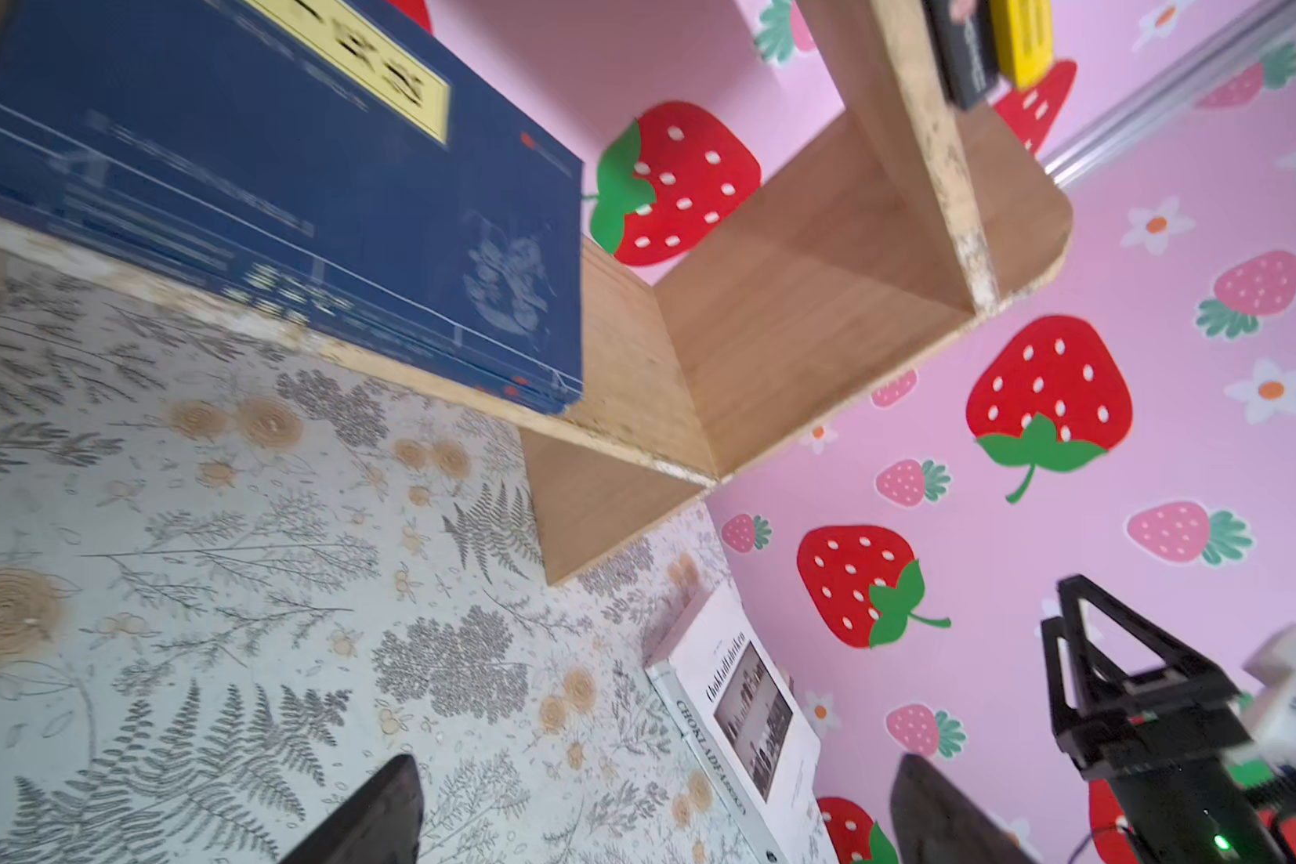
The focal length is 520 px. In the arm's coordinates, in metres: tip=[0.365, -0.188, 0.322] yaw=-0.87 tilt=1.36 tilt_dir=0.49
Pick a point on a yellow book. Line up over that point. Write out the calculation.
Yellow book: at (1024, 15)
Spot straight below the gripper: below the picture
Offset right in the picture: about 0.020 m
Offset up in the picture: about 0.182 m
Picture right, in the arm's axes = (cos(yaw), sin(yaw)) = (cos(-0.87), sin(-0.87)) = (0.645, -0.764)
Picture up, in the arm's axes = (-sin(yaw), cos(yaw)) = (0.764, 0.645)
Move = offset right * picture right + offset up * picture up = 0.020 * (0.645, -0.764) + 0.182 * (0.764, 0.645) = (0.152, 0.102) m
Goal = tip + move = (0.365, -0.188) + (0.152, 0.102) = (0.517, -0.086) m
Length of the move = sqrt(0.152^2 + 0.102^2) = 0.183 m
Lined up before the move (within 0.02 m)? 0.183 >= 0.02, so no
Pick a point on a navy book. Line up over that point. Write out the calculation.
Navy book: at (256, 139)
Spot straight below the gripper: below the picture
Offset right in the picture: about -0.130 m
Offset up in the picture: about 0.156 m
Picture right, in the arm's axes = (cos(yaw), sin(yaw)) = (cos(-0.87), sin(-0.87)) = (0.645, -0.764)
Picture up, in the arm's axes = (-sin(yaw), cos(yaw)) = (0.764, 0.645)
Move = offset right * picture right + offset up * picture up = -0.130 * (0.645, -0.764) + 0.156 * (0.764, 0.645) = (0.035, 0.200) m
Goal = tip + move = (0.365, -0.188) + (0.035, 0.200) = (0.400, 0.012) m
Length of the move = sqrt(0.035^2 + 0.200^2) = 0.203 m
Lined up before the move (within 0.02 m)? 0.203 >= 0.02, so no
